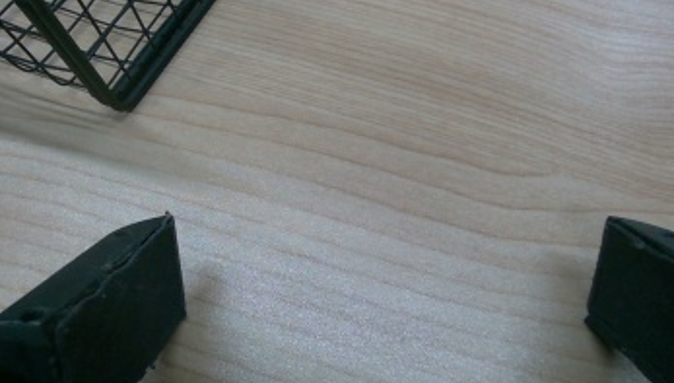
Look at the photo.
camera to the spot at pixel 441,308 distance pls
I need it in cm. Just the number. 9.6
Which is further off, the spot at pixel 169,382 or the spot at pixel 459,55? spot at pixel 459,55
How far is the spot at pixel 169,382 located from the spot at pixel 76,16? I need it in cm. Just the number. 12.3
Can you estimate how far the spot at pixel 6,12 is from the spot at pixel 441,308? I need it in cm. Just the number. 16.7
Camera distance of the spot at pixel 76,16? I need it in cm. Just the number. 14.3
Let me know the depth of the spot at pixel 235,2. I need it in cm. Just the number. 14.6
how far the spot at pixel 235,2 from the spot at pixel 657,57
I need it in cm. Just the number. 13.7
